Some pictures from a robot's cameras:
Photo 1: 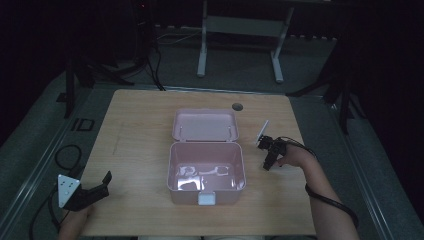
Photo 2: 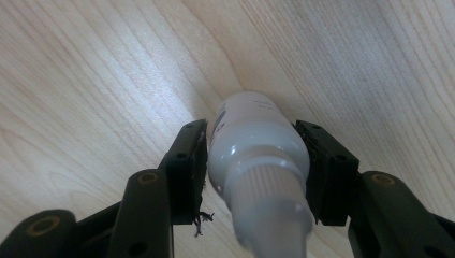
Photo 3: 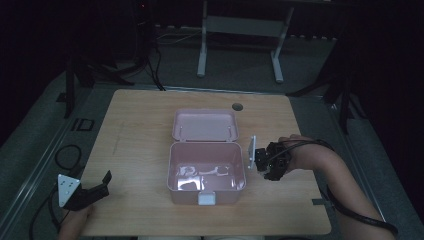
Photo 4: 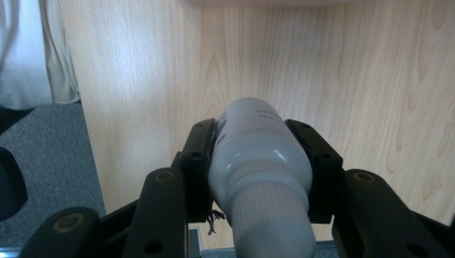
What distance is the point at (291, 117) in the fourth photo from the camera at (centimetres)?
24.9cm or so.
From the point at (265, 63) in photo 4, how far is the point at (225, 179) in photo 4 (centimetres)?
My estimate is 17.5cm.
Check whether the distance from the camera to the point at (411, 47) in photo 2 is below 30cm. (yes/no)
yes
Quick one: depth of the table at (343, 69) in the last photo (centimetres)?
About 23.4cm.
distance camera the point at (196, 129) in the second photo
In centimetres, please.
Approximately 9.0cm.
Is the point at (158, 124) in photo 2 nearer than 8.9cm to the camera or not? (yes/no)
no
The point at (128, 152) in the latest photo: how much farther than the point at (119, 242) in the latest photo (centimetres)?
17.9cm behind.
